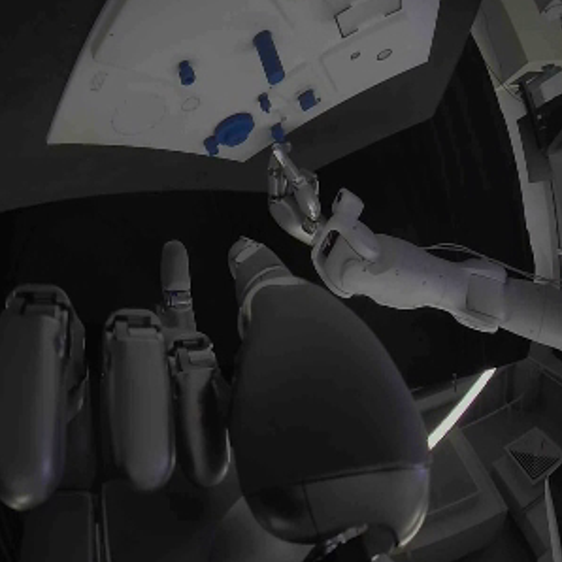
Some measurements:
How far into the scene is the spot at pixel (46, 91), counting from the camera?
About 0.129 m
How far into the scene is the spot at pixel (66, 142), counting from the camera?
About 0.194 m
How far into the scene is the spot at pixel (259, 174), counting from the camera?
About 0.629 m
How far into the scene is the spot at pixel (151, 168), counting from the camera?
About 0.355 m
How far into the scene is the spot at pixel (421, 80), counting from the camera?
About 0.386 m
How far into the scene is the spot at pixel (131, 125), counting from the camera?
About 0.232 m
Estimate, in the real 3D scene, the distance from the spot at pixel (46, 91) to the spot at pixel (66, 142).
About 0.075 m
